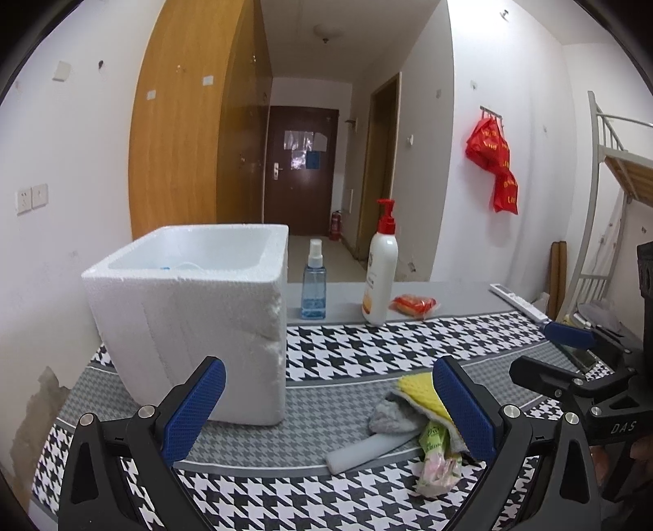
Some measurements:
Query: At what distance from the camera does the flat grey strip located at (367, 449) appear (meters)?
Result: Close to 0.193 meters.
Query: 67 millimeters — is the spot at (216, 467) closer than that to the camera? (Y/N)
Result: N
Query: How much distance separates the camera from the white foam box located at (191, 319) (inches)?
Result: That's 6.2 inches.
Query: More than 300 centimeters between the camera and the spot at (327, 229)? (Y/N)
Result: Y
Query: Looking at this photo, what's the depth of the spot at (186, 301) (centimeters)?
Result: 15.2 centimeters.
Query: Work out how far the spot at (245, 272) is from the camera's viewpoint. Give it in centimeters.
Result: 16.3 centimeters or so.
